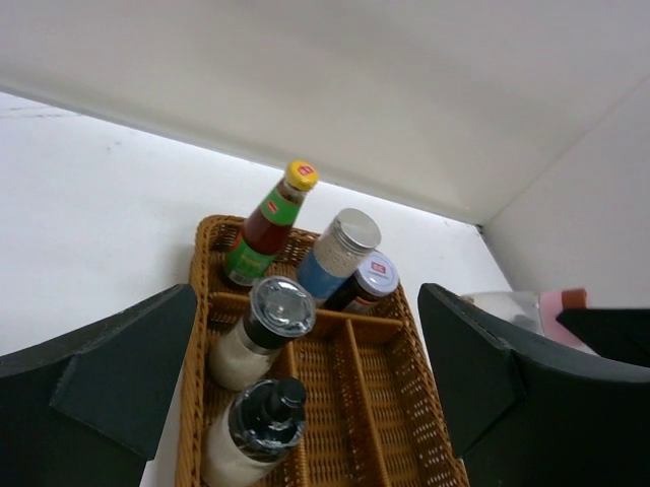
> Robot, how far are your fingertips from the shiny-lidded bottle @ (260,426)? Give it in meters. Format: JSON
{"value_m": 0.184}
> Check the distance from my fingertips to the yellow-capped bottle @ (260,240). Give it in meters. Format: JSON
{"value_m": 0.293}
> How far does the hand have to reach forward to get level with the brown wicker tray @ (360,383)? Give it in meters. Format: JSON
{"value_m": 0.081}
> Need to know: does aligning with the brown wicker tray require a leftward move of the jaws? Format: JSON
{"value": false}
